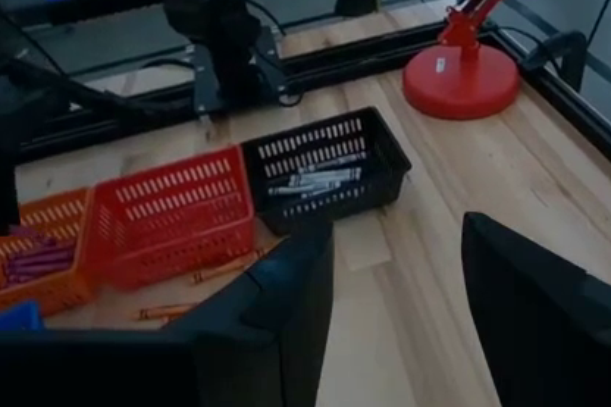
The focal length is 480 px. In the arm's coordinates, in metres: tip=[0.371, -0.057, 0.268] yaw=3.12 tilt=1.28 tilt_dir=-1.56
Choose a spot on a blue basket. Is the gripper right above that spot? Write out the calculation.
Blue basket: pixel (21, 318)
Going straight down, the gripper lands: below the image
Error right in the image: about -0.302 m
Error up in the image: about 0.140 m
Image right, in the arm's axes = (cos(yaw), sin(yaw)) = (cos(3.12), sin(3.12)) = (-1.000, 0.022)
Image up, in the arm's axes = (-sin(yaw), cos(yaw)) = (-0.022, -1.000)
Move = error right * image right + error up * image up = -0.302 * (-1.000, 0.022) + 0.140 * (-0.022, -1.000) = (0.299, -0.147) m
New position = tip + move = (0.371, -0.057) + (0.299, -0.147) = (0.670, -0.204) m
Distance to move = sqrt(0.299^2 + (-0.147)^2) = 0.333 m
Lined up (within 0.02 m)? 0.333 >= 0.02, so no
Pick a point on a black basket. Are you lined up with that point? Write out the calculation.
Black basket: pixel (354, 132)
Going straight down, the gripper lands: below the image
Error right in the image: about -0.037 m
Error up in the image: about 0.358 m
Image right, in the arm's axes = (cos(yaw), sin(yaw)) = (cos(3.12), sin(3.12)) = (-1.000, 0.022)
Image up, in the arm's axes = (-sin(yaw), cos(yaw)) = (-0.022, -1.000)
Move = error right * image right + error up * image up = -0.037 * (-1.000, 0.022) + 0.358 * (-0.022, -1.000) = (0.029, -0.359) m
New position = tip + move = (0.371, -0.057) + (0.029, -0.359) = (0.400, -0.416) m
Distance to move = sqrt(0.029^2 + (-0.359)^2) = 0.360 m
Lined up (within 0.02 m)? 0.360 >= 0.02, so no
